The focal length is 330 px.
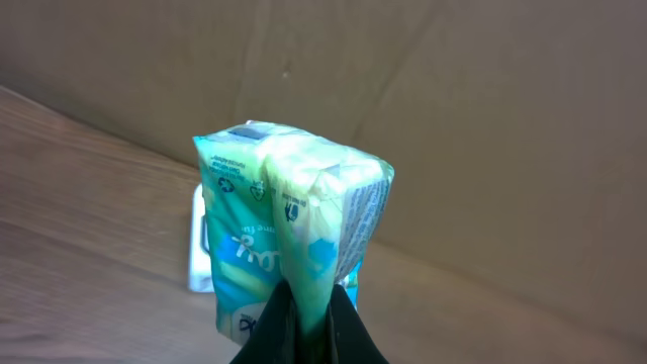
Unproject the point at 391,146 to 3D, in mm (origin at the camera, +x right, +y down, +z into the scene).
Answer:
(80, -39, 370)

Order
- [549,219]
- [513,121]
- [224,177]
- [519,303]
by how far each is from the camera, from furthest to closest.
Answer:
[519,303] > [549,219] > [513,121] > [224,177]

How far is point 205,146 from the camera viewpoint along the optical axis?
0.090 metres

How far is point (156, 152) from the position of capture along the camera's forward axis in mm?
484

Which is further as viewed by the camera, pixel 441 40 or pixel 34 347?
pixel 34 347

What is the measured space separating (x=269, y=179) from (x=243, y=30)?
0.919ft

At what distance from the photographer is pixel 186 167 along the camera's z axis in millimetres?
487

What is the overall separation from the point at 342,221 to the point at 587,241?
466 mm

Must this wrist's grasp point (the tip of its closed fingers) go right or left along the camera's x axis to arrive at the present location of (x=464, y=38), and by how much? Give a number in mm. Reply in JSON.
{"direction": "right", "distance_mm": 120}

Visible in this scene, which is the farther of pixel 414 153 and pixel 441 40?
pixel 414 153

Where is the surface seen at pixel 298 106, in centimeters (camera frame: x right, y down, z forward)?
(-2.4, -8.2, 36.4)

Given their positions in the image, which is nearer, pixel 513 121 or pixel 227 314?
pixel 227 314

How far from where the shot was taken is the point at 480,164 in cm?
35.7

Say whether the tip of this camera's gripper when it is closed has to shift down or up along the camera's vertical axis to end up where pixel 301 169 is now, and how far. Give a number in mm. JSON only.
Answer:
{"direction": "up", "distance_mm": 38}

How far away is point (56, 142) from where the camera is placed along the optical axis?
1.454ft

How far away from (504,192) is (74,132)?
57.3 cm

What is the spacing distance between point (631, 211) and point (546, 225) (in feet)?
0.261

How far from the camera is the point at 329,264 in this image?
0.077 meters

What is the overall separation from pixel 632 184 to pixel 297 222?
0.411 m

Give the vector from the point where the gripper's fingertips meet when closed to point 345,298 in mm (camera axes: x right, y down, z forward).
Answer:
(6, -6, -15)

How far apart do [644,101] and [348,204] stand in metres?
0.335

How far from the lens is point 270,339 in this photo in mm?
63

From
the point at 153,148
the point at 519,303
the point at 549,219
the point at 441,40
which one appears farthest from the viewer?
the point at 519,303

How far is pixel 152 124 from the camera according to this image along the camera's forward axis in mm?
459

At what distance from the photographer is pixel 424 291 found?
50.1 centimetres

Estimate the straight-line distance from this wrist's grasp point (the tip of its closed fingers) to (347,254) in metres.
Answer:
0.017

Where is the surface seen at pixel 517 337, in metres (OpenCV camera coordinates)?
(0.309, 0.246, 0.510)
